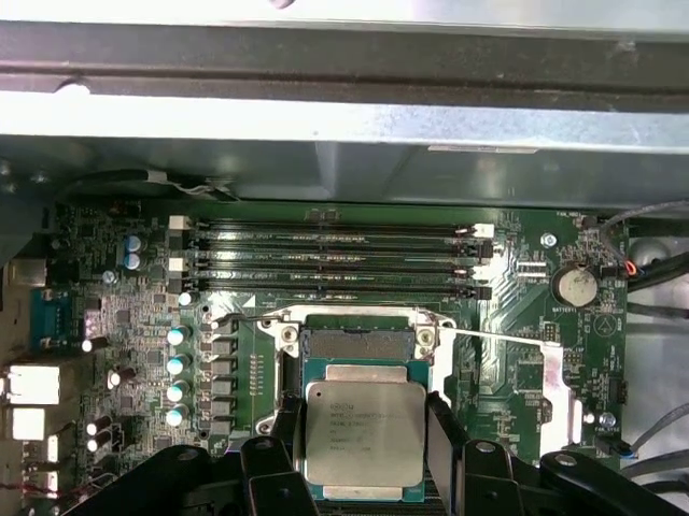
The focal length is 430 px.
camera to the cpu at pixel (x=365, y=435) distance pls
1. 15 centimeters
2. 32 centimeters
1
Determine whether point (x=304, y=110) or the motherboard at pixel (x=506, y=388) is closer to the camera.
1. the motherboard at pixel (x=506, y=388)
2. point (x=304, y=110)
2
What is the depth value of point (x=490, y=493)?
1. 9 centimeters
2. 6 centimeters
1
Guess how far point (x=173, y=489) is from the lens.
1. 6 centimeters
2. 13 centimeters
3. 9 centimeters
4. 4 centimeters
3
